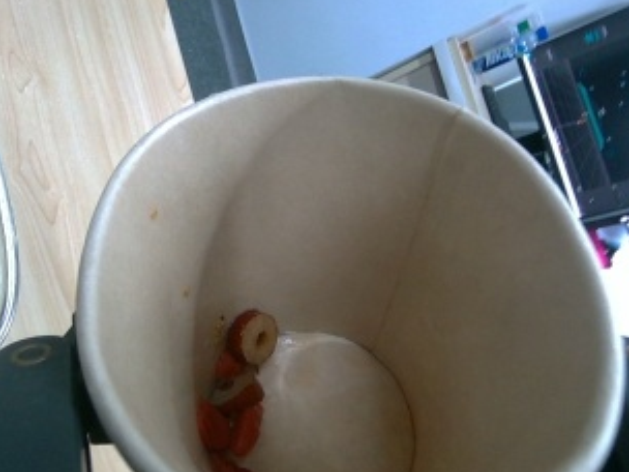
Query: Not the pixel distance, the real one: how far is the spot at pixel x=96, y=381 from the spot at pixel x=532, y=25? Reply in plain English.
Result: The vector from the spot at pixel x=96, y=381 to the spot at pixel x=532, y=25 has a length of 1.53 meters.
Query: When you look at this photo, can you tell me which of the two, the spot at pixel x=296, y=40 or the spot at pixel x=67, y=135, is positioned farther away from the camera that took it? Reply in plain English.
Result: Of the spot at pixel x=296, y=40 and the spot at pixel x=67, y=135, the one farther from the camera is the spot at pixel x=296, y=40.
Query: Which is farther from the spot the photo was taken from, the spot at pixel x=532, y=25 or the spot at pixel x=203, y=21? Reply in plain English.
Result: Of the spot at pixel x=532, y=25 and the spot at pixel x=203, y=21, the more remote from the camera is the spot at pixel x=203, y=21.
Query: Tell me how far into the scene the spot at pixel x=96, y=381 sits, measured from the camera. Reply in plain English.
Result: The z-distance from the camera to the spot at pixel x=96, y=381 is 0.06 meters.
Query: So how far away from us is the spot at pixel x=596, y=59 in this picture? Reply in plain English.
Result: The camera depth at the spot at pixel x=596, y=59 is 1.46 meters.
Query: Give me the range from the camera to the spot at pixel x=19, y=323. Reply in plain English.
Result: Relative to the camera, the spot at pixel x=19, y=323 sits at a depth of 0.26 meters.
